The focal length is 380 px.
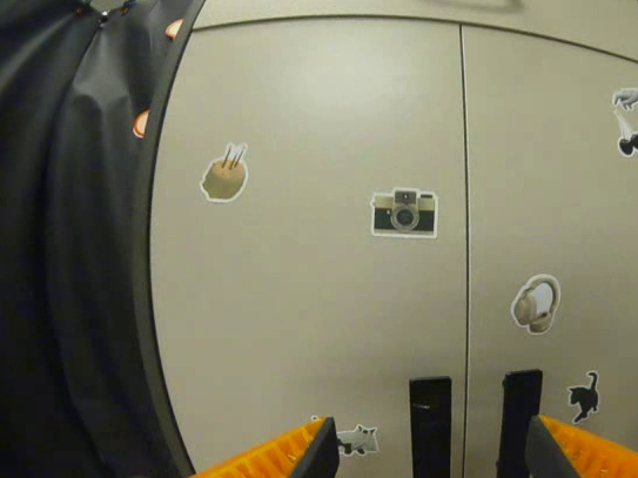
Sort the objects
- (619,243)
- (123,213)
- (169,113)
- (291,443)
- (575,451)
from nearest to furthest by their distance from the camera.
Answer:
(575,451) < (291,443) < (619,243) < (169,113) < (123,213)

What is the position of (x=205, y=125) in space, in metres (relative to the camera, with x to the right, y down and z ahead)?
(-0.097, -0.102, 0.283)

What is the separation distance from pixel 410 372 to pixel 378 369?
24mm

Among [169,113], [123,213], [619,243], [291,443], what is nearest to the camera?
[291,443]

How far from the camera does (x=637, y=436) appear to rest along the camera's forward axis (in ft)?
0.710

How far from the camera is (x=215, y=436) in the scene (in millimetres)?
272

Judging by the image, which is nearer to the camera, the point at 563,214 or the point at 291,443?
the point at 291,443

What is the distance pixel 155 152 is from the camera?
11.26 inches

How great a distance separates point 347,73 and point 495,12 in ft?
0.548

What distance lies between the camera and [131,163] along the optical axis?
0.613 meters

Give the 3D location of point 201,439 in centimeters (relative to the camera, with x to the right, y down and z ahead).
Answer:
(-11.6, 18.8, 27.3)

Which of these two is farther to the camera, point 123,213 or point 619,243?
point 123,213

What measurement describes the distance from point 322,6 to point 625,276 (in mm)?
387

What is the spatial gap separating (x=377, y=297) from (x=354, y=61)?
0.689 feet

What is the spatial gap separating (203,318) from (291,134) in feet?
0.552

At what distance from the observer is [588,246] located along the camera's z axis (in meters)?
0.237

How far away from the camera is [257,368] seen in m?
0.268

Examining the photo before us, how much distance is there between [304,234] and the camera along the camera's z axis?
0.267 m

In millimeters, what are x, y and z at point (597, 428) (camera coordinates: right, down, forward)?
(235, 197, 226)

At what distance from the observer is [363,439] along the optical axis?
25.5cm

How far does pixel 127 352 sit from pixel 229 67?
0.575 metres

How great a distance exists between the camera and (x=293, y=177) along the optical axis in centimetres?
27.0
